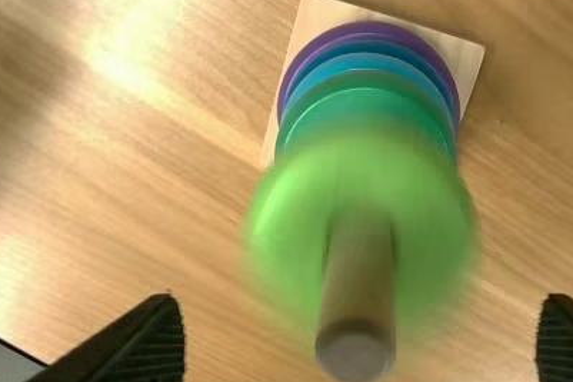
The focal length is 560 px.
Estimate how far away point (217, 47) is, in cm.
26.5
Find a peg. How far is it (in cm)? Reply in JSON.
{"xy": [360, 299], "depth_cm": 9.6}
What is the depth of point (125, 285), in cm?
30.4
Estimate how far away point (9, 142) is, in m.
0.28
